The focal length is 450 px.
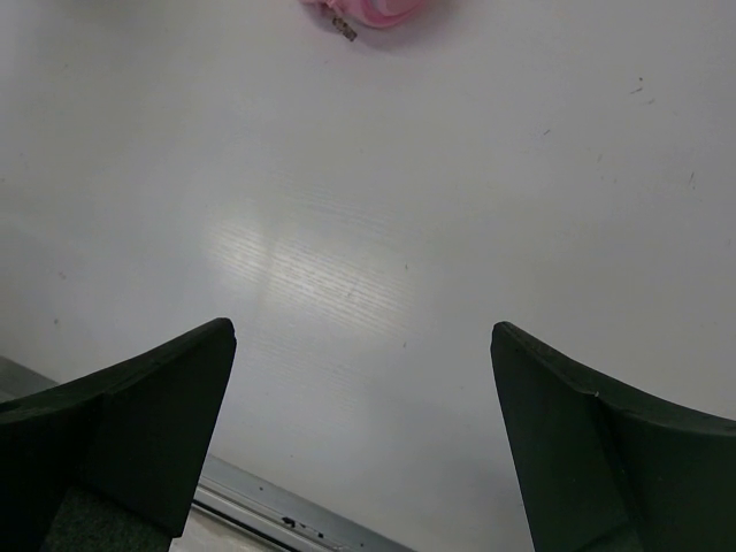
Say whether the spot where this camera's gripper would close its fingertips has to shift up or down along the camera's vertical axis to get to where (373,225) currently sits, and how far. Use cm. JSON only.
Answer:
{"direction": "up", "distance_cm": 5.8}

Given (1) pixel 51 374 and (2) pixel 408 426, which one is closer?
(2) pixel 408 426

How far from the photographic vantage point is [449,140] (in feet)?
1.25

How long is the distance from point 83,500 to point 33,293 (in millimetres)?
414

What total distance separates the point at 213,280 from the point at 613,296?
12.65 inches

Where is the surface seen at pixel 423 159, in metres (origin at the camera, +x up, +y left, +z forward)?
(0.095, -0.038, 0.380)

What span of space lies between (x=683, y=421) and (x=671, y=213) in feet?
1.12

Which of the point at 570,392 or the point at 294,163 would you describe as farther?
the point at 294,163

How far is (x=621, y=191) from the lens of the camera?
356mm

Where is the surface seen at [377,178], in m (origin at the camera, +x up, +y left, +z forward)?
(0.079, 0.000, 0.381)

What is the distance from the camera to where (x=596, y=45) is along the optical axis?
381mm

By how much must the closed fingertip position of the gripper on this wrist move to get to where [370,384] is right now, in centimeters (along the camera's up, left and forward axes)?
(-6.8, 0.0, 20.1)

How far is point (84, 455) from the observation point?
0.247 feet

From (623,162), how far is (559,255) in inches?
3.70

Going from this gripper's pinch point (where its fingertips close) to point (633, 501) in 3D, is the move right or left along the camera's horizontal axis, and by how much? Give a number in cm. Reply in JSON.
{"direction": "right", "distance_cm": 4.4}

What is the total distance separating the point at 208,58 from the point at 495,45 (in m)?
0.26

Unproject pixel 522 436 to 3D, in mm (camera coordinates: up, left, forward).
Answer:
(-42, -37, 117)

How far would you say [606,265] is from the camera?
34.7cm

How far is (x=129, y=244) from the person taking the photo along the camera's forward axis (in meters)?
0.40

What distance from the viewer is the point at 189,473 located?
116 mm

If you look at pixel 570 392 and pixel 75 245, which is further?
pixel 75 245

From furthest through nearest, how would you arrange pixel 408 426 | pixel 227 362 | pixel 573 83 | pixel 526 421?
1. pixel 573 83
2. pixel 408 426
3. pixel 227 362
4. pixel 526 421

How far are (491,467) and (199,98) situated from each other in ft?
1.32

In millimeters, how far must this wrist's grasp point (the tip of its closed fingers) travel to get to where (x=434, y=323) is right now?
211

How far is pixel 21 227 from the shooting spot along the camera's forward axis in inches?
16.23

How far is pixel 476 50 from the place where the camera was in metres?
0.39

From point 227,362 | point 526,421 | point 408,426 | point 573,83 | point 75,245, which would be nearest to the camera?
point 526,421
